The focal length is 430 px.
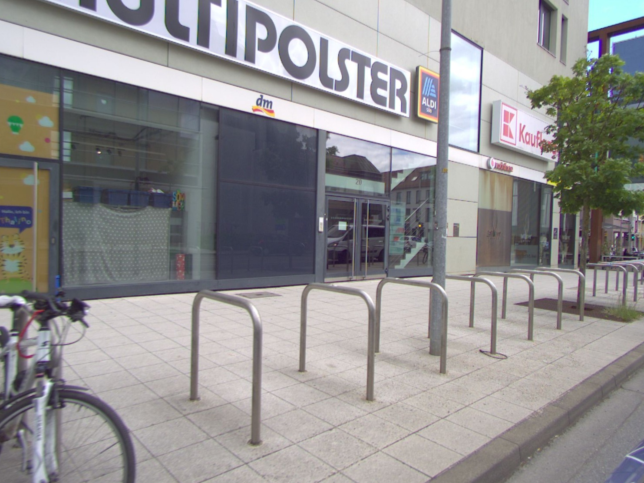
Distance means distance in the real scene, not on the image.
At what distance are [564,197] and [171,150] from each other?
28.4 feet

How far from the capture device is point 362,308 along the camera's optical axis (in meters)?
7.51

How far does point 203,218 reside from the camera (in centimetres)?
863

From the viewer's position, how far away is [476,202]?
628 inches

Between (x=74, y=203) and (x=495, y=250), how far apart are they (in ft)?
48.6

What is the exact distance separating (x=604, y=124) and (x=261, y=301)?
7631 mm

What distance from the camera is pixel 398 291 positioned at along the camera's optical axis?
1001 cm

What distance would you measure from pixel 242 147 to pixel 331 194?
2.79m

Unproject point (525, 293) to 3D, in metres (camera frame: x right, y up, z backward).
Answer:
(4.98, -1.23, -10.96)

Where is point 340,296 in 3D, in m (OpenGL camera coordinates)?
(0.37, -1.07, -8.86)

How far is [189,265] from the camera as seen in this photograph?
28.8 ft

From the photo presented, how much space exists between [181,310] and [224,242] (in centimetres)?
253

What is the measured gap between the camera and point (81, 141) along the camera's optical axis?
8.34 m

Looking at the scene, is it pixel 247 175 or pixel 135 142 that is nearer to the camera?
pixel 247 175

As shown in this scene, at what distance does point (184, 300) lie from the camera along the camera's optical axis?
736 cm

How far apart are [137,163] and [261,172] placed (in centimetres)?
345

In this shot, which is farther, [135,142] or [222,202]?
[135,142]

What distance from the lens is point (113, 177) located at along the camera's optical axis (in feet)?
32.9

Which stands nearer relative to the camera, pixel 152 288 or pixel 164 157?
pixel 152 288

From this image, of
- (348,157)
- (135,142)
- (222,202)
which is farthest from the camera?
(348,157)

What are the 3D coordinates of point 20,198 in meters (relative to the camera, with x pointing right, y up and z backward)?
(-4.52, 0.62, -6.18)

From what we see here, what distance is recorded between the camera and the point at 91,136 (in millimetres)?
9468

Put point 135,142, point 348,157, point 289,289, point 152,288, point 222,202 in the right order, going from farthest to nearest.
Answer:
point 348,157, point 135,142, point 289,289, point 222,202, point 152,288
